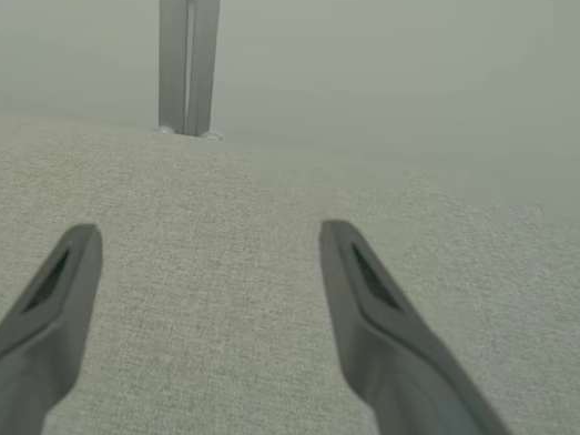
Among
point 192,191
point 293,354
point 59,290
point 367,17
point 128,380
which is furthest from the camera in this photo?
point 367,17

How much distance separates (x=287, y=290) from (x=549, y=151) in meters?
0.582

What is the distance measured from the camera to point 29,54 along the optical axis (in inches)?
28.00

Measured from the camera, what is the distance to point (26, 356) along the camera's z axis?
73mm

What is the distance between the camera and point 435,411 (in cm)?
7.3

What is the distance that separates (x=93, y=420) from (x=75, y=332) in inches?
5.79

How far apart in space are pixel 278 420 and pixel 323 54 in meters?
0.557

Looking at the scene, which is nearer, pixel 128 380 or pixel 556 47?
pixel 128 380

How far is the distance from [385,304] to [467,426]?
23 mm

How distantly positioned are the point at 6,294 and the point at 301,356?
146 mm

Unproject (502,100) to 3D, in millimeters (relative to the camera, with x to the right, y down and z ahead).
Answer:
(259, -146, 728)

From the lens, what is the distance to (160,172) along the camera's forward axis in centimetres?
37.9

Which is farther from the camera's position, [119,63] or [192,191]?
[119,63]

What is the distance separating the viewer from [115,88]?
0.735 metres

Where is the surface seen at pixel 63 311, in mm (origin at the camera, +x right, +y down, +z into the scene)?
(-35, 15, 82)

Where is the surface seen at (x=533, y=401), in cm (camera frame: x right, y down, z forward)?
(10.5, 8.0, 26.5)

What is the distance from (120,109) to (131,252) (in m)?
0.511

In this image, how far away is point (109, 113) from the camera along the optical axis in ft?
2.474

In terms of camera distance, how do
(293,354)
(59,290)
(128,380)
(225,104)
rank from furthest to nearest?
(225,104)
(293,354)
(128,380)
(59,290)

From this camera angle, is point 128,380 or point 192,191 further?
point 192,191

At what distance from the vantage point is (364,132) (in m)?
0.757

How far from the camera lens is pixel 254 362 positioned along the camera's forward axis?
0.250m

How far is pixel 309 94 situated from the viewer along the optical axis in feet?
2.405
